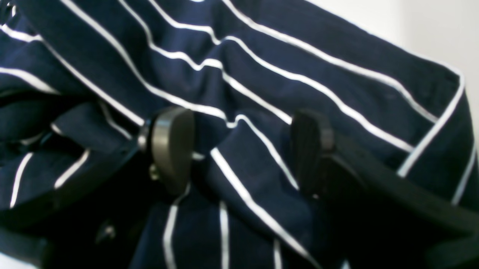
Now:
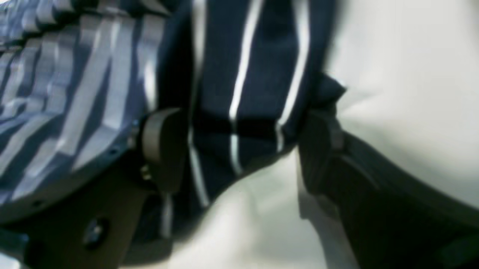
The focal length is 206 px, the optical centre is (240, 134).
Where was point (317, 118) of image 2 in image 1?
on the gripper
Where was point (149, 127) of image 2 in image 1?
moved
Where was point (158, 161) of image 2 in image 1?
moved
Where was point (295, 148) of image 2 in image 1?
moved
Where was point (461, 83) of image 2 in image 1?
out of view
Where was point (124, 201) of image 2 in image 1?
on the gripper
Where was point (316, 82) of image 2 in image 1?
moved
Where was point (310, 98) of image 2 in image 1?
moved
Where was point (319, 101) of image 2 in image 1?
moved
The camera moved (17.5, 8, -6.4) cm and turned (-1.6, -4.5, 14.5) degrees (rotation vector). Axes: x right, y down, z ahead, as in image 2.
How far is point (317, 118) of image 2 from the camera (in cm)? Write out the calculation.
In image 1: it moves with the camera, so can't triangulate
Estimated depth ≈ 8.3 cm
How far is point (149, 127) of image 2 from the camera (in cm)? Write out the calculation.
In image 1: it moved, so can't triangulate
Estimated depth ≈ 8.0 cm
